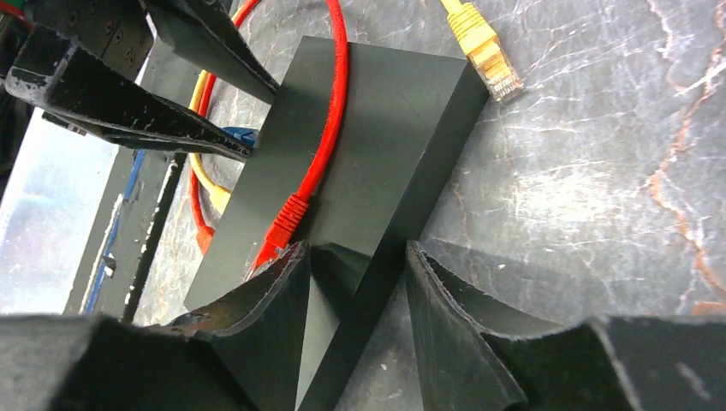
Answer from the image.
Give me the range from the camera to the yellow plug at pixel x=477, y=38. (Unit: cm)
Answer: 13.8
To get my fingers lined up with the yellow plug at pixel x=477, y=38, which way and how far do I move sideways? (Unit: cm) Positive means right.
Answer: 4.5
